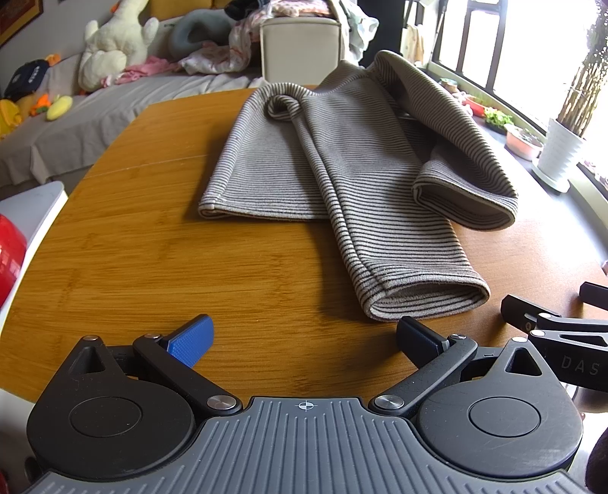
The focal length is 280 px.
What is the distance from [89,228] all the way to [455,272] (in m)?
0.299

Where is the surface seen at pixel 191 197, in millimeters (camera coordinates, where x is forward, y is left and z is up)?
(233, 98, 48)

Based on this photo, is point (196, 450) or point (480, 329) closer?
point (196, 450)

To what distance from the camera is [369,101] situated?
1.022ft

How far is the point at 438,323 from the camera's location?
0.154 meters

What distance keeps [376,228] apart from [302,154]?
0.121m

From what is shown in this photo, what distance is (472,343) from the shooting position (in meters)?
0.087

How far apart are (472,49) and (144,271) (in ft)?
12.061

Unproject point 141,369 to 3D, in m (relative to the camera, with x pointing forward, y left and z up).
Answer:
(0.086, 0.060, -0.043)

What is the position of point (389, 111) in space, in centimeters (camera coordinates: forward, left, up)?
(29.9, -10.1, 16.6)

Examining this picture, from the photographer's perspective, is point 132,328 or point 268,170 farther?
point 268,170

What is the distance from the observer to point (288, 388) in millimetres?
131

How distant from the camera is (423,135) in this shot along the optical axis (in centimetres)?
29.0

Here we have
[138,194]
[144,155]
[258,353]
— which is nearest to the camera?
[258,353]

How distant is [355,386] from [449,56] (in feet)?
13.436

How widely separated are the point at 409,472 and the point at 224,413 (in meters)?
0.043

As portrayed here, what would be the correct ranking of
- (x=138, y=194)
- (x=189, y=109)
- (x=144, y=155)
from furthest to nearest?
(x=189, y=109), (x=144, y=155), (x=138, y=194)

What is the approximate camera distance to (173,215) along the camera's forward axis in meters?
0.218

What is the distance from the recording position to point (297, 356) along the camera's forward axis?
5.63 inches

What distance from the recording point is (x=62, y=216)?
0.224 metres

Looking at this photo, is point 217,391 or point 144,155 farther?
point 144,155

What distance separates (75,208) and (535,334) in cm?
38.5

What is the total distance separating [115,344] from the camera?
13.9 centimetres
